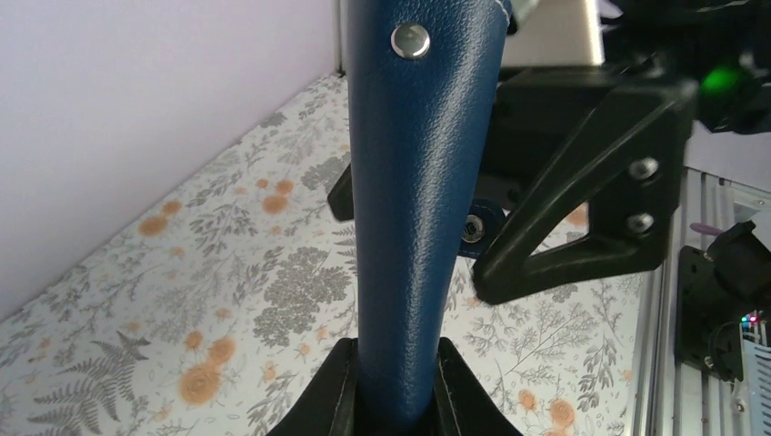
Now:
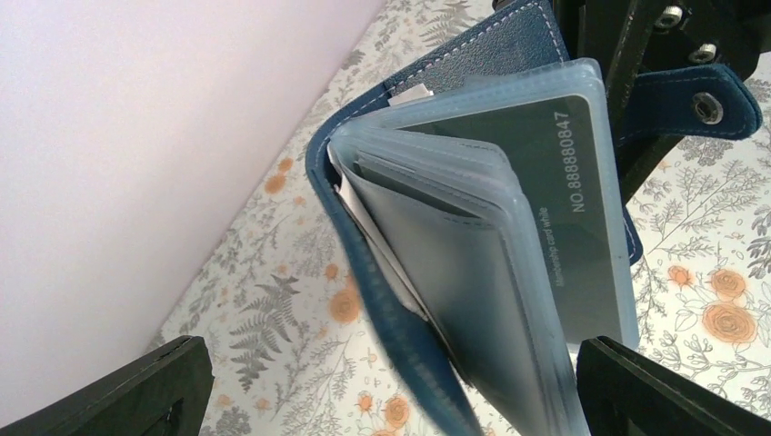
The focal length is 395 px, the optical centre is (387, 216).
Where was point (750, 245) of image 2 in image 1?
[581, 380]
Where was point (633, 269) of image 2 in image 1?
[491, 387]
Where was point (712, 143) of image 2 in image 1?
[564, 284]
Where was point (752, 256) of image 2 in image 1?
[581, 390]
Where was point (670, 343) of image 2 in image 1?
out of view
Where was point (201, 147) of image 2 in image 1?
[73, 168]
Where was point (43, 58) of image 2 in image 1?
out of view
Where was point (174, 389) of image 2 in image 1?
on the gripper
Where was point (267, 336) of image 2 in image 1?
[88, 410]
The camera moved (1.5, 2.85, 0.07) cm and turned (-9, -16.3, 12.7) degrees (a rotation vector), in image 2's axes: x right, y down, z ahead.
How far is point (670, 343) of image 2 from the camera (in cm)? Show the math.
Same point in image 1: out of view, so can't triangulate
Estimated depth ≈ 37.6 cm
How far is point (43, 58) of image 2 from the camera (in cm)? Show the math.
Same point in image 1: out of view, so can't triangulate
Estimated depth ≈ 39.3 cm
